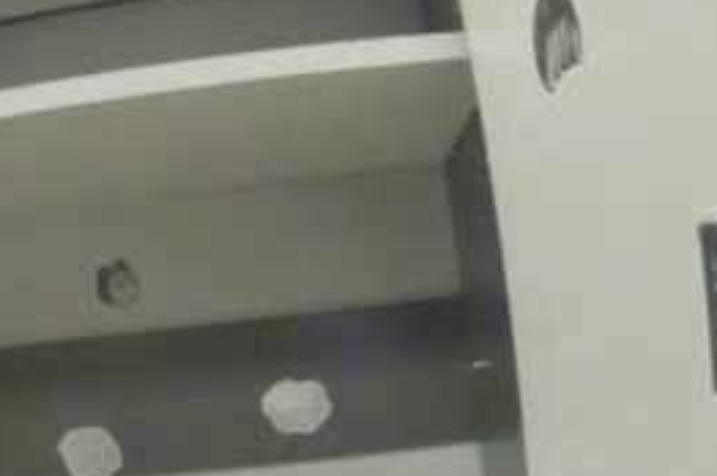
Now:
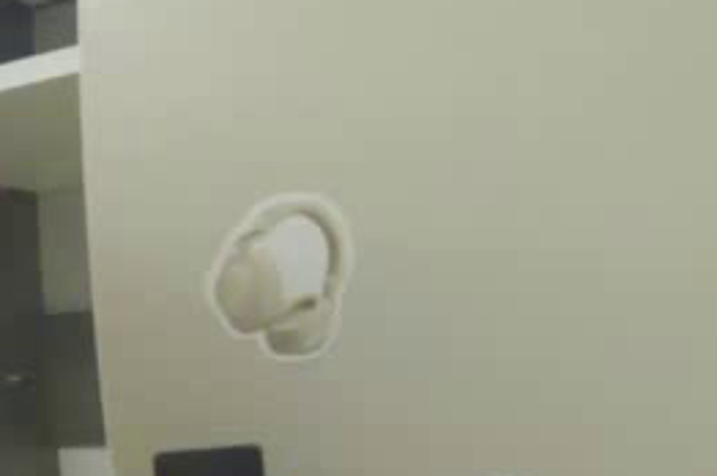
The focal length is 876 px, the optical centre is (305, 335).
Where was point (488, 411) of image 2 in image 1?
moved
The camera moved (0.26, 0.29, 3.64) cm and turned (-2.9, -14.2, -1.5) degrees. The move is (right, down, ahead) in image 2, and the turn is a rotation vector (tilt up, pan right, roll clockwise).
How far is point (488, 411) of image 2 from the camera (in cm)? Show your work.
Same point in image 1: it moved, so can't triangulate
Depth by eye: about 26.3 cm
